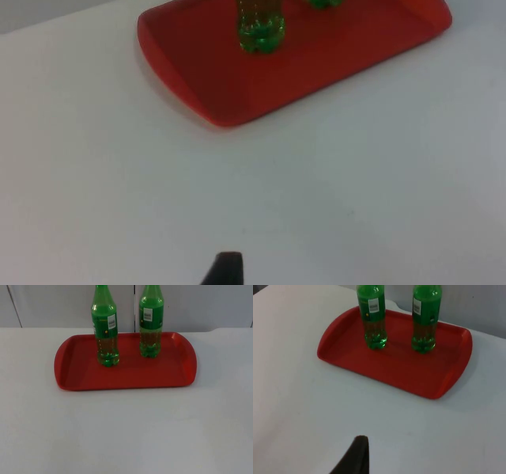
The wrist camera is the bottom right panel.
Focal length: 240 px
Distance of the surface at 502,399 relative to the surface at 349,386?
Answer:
approx. 34.4 cm
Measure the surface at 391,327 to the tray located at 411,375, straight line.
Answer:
approx. 19.1 cm
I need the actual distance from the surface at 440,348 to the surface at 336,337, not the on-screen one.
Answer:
approx. 28.7 cm
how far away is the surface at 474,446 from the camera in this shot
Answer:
approx. 46.4 cm
